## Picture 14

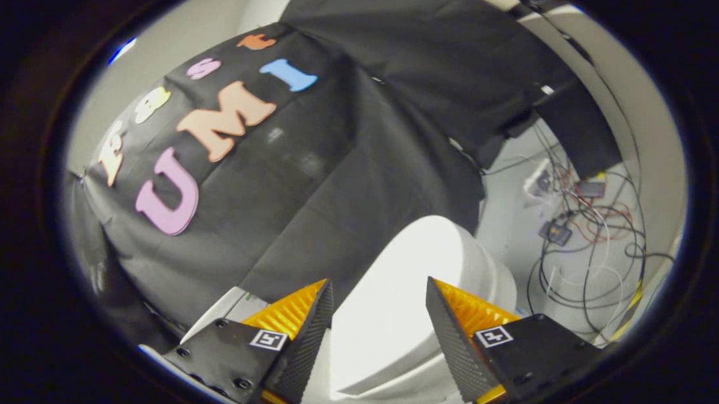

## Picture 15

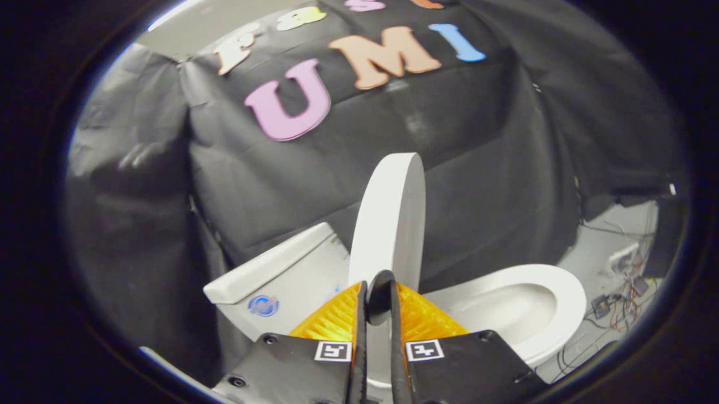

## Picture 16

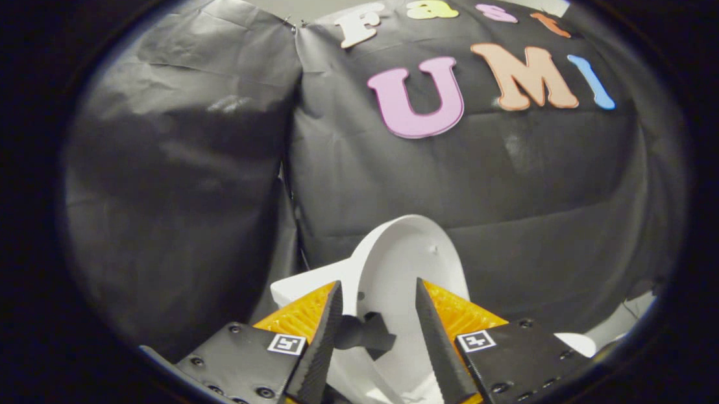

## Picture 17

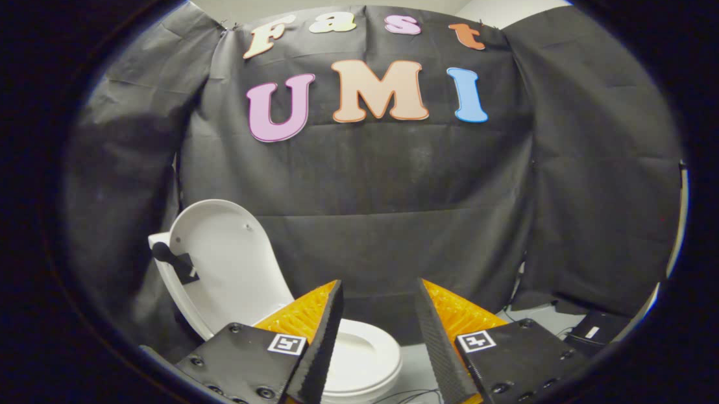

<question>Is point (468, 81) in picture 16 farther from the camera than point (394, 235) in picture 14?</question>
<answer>No</answer>
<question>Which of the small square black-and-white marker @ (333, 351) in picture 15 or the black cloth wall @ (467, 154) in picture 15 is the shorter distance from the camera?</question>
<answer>small square black-and-white marker</answer>
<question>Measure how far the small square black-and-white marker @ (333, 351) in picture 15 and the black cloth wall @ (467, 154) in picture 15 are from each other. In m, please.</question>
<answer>0.758</answer>
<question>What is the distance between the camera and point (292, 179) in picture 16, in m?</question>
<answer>0.810</answer>
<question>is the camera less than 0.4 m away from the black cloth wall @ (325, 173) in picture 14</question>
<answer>No</answer>
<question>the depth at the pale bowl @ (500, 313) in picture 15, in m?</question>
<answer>0.332</answer>
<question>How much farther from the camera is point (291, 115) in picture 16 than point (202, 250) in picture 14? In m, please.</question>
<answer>0.161</answer>
